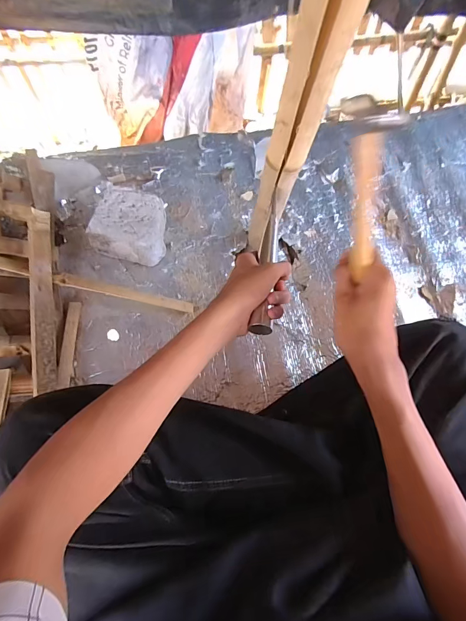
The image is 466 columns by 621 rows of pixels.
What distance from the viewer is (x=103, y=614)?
1.059ft

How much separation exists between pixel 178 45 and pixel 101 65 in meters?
0.263

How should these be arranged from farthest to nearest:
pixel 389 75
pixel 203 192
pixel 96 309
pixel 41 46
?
pixel 389 75 → pixel 41 46 → pixel 203 192 → pixel 96 309

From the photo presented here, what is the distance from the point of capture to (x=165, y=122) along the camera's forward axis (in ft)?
4.103

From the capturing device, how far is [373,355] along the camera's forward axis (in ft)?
1.204

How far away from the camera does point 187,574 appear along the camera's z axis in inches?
13.58

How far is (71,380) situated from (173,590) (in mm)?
362

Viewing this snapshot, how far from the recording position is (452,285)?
2.222 ft

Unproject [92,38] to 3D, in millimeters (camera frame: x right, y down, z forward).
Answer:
(-412, -801, 1026)

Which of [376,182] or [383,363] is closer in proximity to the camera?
[383,363]

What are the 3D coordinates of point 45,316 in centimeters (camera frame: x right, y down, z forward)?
(-30.1, 0.9, 55.8)

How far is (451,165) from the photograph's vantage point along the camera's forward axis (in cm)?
77.6

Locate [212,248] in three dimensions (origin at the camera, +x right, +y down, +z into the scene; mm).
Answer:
(-41, -124, 703)

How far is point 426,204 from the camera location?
75.9 centimetres

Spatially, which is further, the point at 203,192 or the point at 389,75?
the point at 389,75

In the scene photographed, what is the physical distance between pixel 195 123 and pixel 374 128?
1124 mm

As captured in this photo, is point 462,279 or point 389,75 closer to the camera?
point 462,279

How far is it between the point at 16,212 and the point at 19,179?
0.139 m

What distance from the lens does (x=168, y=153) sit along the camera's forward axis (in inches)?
31.46

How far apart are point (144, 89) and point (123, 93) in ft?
0.283

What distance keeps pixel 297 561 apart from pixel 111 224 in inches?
22.33

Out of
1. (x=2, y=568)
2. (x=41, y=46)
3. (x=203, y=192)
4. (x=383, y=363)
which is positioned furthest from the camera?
(x=41, y=46)

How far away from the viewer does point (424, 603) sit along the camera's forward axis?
12.44 inches
